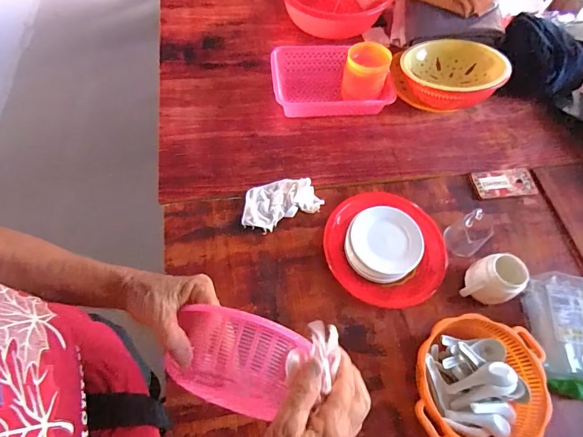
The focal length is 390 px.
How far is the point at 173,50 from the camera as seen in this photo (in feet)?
3.585

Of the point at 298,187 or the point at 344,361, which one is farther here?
the point at 298,187

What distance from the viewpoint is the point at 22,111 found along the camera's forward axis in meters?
1.988

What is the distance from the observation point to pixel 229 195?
0.889m

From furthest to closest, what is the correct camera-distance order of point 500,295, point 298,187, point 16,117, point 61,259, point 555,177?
1. point 16,117
2. point 555,177
3. point 298,187
4. point 500,295
5. point 61,259

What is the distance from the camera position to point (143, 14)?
1911 millimetres

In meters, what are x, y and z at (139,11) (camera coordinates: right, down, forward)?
(-0.784, -1.070, 1.926)

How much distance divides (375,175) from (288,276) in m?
0.334

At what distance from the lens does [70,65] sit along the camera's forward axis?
6.436 ft

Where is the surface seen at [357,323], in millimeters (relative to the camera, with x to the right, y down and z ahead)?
(131, 209, 782)

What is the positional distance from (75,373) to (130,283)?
3.35 inches

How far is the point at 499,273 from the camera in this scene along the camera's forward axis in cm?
74.2

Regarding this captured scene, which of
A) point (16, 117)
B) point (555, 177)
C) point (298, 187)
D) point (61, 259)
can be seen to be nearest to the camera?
point (61, 259)

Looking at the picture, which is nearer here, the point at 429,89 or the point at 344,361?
the point at 344,361

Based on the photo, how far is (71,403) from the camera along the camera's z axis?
0.301 metres

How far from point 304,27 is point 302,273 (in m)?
0.804

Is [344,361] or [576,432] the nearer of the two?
[344,361]

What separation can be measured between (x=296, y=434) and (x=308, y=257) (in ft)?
1.776

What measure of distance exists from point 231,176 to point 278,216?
0.518 ft

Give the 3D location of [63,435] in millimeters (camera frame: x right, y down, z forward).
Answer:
(-165, 156, 280)

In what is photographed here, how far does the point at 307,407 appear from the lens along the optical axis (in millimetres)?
303

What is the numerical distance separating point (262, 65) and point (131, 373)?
2.954 ft

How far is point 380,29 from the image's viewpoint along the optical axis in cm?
115.7
